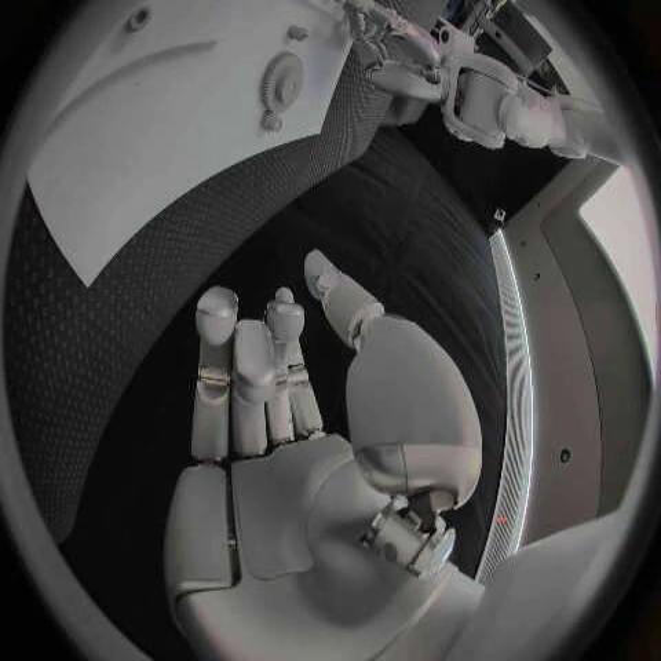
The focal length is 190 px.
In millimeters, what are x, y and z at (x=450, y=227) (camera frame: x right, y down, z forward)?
(1111, -728, 1334)

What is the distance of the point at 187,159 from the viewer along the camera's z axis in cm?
11.1

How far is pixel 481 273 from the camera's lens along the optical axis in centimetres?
131.8

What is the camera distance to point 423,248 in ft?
3.65

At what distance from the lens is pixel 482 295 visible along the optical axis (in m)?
1.25

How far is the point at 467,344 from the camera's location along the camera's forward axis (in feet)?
3.32

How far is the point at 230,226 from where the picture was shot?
9.37 inches

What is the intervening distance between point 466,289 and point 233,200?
5.044 ft

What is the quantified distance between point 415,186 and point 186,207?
1.73 meters

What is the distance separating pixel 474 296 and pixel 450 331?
51.3cm

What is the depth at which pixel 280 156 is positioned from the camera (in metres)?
0.24

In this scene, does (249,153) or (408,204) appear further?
(408,204)

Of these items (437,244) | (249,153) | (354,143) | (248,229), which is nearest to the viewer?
(249,153)

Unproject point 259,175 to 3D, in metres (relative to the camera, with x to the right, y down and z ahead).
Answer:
(-0.100, -0.183, 0.226)

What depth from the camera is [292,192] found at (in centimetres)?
34.6

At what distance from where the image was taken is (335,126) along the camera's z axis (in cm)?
30.5

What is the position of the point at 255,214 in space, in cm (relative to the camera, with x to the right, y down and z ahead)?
(-12.2, -15.8, 27.8)

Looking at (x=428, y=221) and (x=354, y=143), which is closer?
(x=354, y=143)

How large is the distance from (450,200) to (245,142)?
6.778 feet

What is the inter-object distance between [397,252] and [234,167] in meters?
1.03

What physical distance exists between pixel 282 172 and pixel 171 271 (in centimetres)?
22.2

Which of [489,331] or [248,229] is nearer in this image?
[248,229]

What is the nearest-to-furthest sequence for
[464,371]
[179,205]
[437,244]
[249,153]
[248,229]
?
[179,205]
[249,153]
[248,229]
[464,371]
[437,244]
